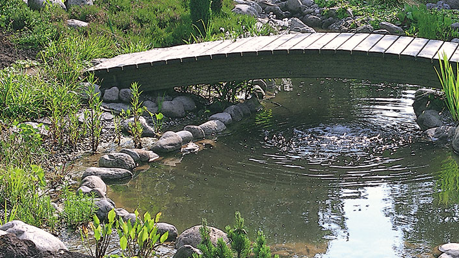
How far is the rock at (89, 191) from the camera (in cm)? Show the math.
Endpoints: (77, 188), (105, 195)
Actual span ≈ 22.2 cm
Span in the image = √((105 − 77)² + (195 − 188)²) = 29 px
Focal length ≈ 640 px
Distance = focal length × actual span / span in the image = 640 × 22.2 / 29 = 489.9 cm
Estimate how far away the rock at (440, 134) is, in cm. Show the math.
Endpoints: (424, 133), (455, 132)
Actual span ≈ 32.0 cm
Span in the image = √((455 − 424)² + (133 − 132)²) = 31 px
Distance = focal length × actual span / span in the image = 640 × 32.0 / 31 = 660.6 cm
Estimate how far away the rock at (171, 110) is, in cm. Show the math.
Endpoints: (159, 109), (185, 109)
Actual span ≈ 29.2 cm
Span in the image = 185 − 159 = 26 px
Distance = focal length × actual span / span in the image = 640 × 29.2 / 26 = 718.8 cm
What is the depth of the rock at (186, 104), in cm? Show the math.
Endpoints: (177, 96), (194, 109)
Actual span ≈ 25.5 cm
Span in the image = √((194 − 177)² + (109 − 96)²) = 21 px
Distance = focal length × actual span / span in the image = 640 × 25.5 / 21 = 777.1 cm
